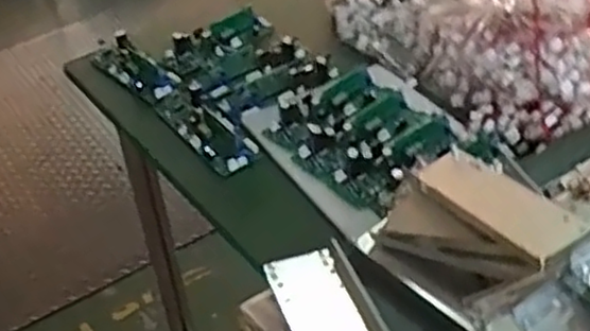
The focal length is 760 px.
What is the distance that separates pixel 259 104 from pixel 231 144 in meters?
0.111

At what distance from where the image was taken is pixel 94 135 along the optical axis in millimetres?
2152

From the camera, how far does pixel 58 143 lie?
7.451ft

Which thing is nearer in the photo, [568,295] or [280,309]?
[568,295]

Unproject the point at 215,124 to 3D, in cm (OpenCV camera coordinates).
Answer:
(-10.0, -5.1, 95.2)

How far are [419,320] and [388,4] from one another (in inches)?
23.23

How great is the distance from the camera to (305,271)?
639 millimetres

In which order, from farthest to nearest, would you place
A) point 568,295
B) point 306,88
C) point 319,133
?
1. point 306,88
2. point 319,133
3. point 568,295

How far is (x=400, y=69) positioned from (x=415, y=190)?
1.292ft

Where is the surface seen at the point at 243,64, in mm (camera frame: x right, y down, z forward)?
(-73, -142, 1064)

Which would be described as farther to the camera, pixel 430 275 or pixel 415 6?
pixel 415 6

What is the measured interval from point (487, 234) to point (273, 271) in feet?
0.606

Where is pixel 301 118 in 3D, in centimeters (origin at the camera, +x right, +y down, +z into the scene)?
(0.8, -5.8, 94.1)

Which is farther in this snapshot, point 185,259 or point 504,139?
point 185,259

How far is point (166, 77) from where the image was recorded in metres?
1.056

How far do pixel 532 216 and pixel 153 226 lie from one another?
833mm

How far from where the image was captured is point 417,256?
666mm

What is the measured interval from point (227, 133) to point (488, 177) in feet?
1.152

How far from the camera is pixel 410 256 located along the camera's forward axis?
673mm

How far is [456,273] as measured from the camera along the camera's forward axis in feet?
2.123

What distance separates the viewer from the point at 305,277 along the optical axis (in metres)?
0.634

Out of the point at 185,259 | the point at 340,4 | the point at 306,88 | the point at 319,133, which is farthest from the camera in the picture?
the point at 185,259

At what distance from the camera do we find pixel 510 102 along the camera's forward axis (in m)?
0.914
